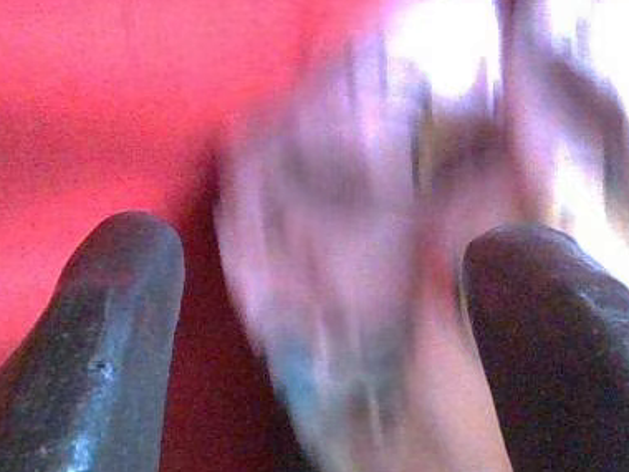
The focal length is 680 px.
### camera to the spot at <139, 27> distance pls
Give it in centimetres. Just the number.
19.3

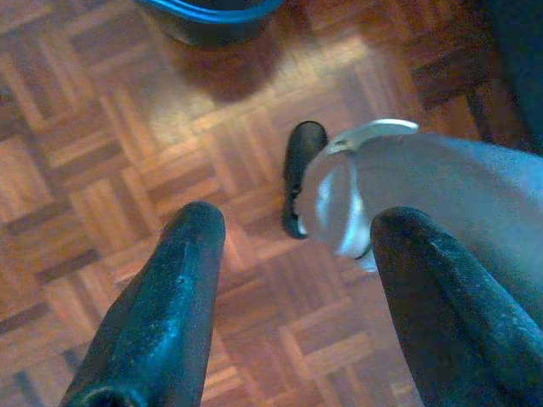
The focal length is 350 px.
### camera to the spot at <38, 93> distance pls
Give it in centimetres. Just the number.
58.0

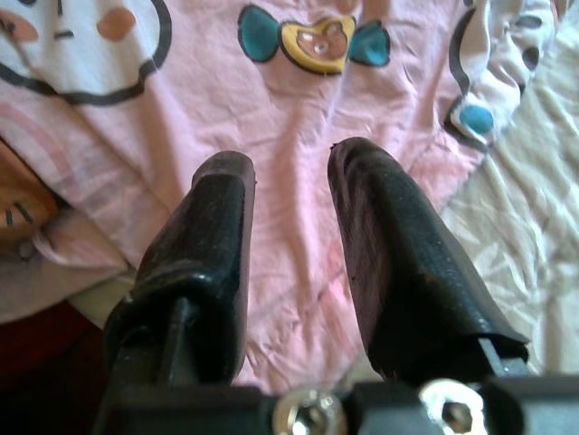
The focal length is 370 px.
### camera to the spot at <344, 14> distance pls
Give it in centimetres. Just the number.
31.8

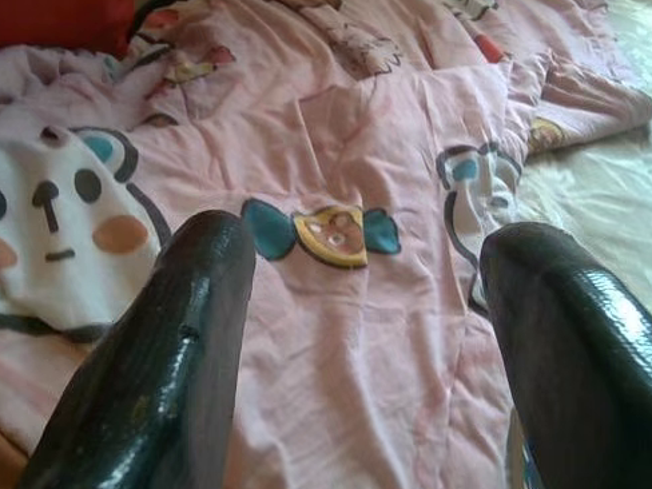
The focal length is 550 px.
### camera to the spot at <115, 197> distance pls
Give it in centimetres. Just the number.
34.9

